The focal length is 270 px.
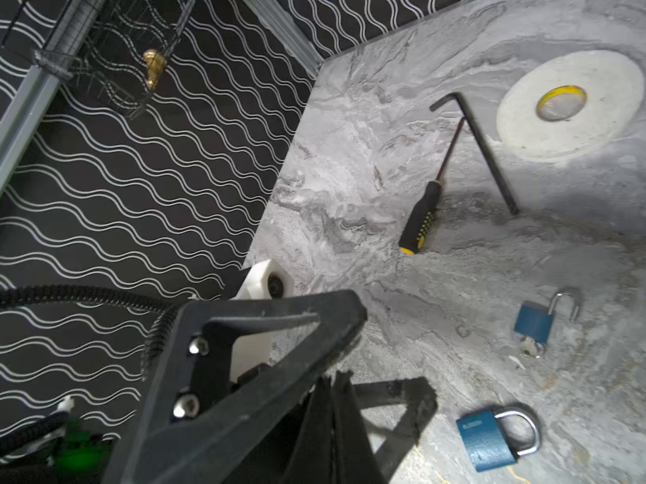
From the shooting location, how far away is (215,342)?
0.366 ft

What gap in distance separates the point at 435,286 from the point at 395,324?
0.07 metres

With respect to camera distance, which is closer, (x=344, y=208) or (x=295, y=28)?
(x=344, y=208)

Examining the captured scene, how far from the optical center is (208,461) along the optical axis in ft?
0.25

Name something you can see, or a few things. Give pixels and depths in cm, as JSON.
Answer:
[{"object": "hex key", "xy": [486, 154], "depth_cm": 31.5}, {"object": "blue padlock", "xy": [534, 322], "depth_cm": 23.6}, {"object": "screwdriver", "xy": [420, 218], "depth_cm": 32.7}]

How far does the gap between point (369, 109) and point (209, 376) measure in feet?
1.63

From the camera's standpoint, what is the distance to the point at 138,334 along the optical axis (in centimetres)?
56.3

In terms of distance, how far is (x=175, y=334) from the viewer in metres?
0.11

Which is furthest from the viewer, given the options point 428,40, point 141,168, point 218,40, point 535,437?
point 218,40

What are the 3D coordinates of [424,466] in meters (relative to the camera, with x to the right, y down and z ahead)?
(0.102, 0.208, 0.270)

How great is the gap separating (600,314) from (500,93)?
260 millimetres

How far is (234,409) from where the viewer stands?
0.08m

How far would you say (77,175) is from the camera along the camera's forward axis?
46.2 cm

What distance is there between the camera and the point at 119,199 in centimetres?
50.6

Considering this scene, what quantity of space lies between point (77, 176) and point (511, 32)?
2.259 feet

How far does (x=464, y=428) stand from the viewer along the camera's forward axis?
0.807ft

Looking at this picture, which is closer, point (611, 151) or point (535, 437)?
point (535, 437)

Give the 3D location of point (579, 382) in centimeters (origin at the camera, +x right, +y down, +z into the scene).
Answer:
(20.8, 10.7, 21.4)
